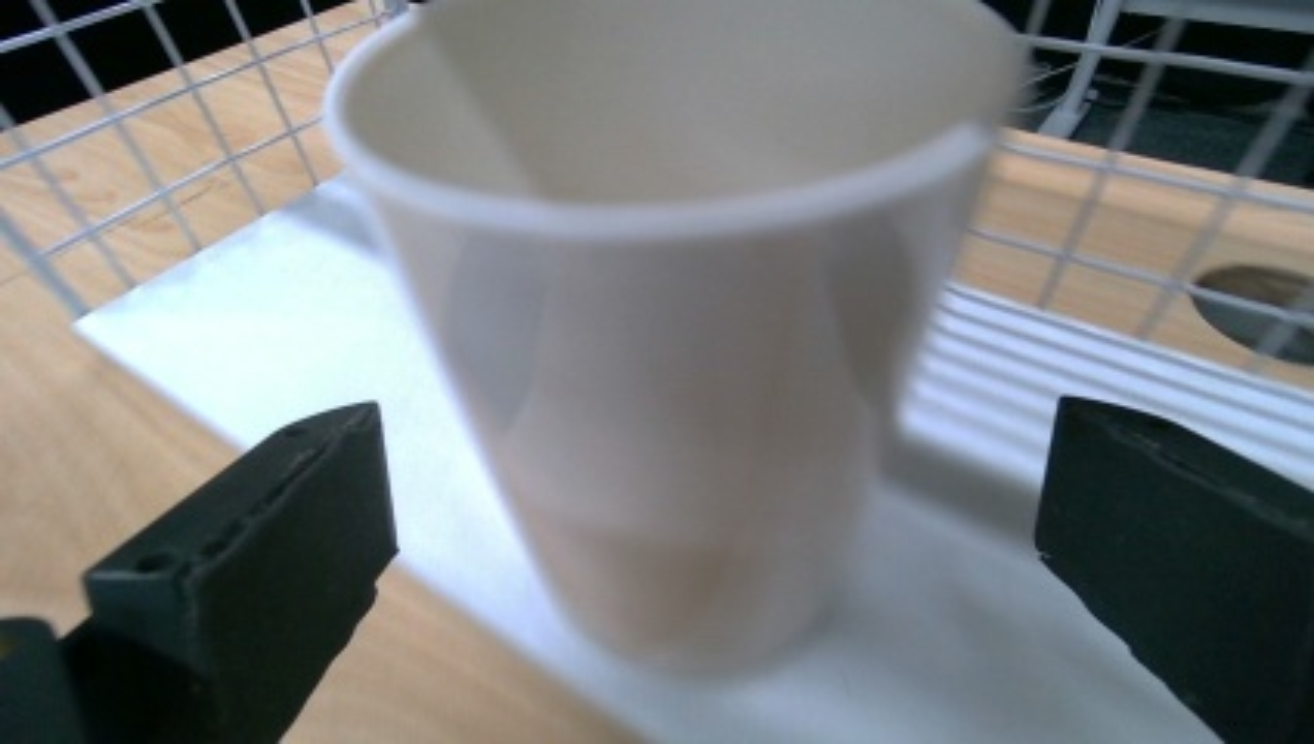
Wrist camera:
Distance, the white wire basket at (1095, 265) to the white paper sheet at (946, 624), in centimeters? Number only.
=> 12.1
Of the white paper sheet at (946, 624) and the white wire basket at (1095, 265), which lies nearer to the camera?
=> white paper sheet
